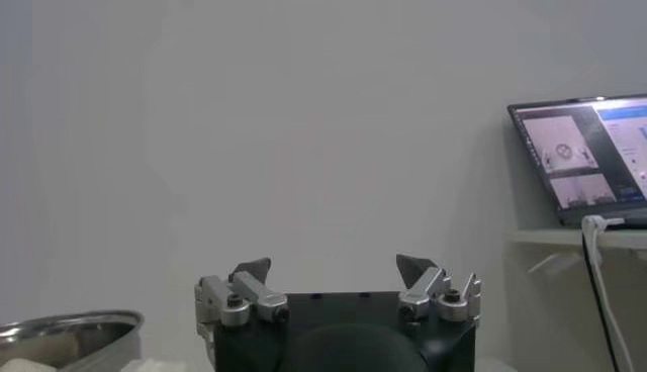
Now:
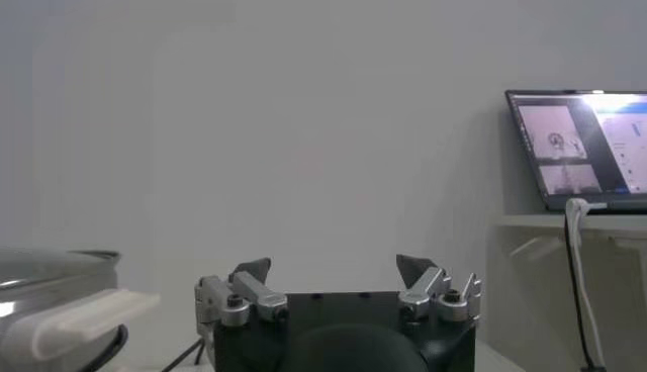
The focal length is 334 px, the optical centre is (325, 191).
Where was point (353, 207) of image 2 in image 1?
[365, 234]
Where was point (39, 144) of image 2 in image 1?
[54, 196]
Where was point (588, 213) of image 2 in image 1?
[606, 229]
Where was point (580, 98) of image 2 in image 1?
[584, 106]
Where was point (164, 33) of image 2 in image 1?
[167, 78]
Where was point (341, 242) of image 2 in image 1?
[355, 270]
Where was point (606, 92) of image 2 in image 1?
[608, 98]
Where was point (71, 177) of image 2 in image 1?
[85, 226]
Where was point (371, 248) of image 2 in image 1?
[386, 274]
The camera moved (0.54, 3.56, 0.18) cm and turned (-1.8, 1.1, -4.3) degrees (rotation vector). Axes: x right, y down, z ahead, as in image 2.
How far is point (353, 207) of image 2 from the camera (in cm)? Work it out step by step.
Same point in image 1: (365, 234)
Lens distortion: small
Corrected for the turn = (365, 234) rotated by (1.8, -1.1, 4.3) degrees = (355, 226)
Parallax in y = 226 − 207 = 19 px
Pixels from centre = 226 − 191 = 35 px
Depth = (focal length × move down − pixels from centre × move ahead) / parallax = (334 × 3.56 − 35 × 0.18) / 19 = (1189.04 − 6.3) / 19 = 1182.74 / 19 = 62.2 cm
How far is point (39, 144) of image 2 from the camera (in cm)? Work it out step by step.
Same point in image 1: (54, 196)
Lens distortion: small
Corrected for the turn = (54, 196) rotated by (1.8, -1.1, 4.3) degrees = (44, 165)
Parallax in y = 165 − 144 = 21 px
Pixels from centre = 165 − 191 = -26 px
Depth = (focal length × move down − pixels from centre × move ahead) / parallax = (334 × 3.56 − (-26) × 0.18) / 21 = (1189.04 − (-4.68)) / 21 = 1193.72 / 21 = 56.8 cm
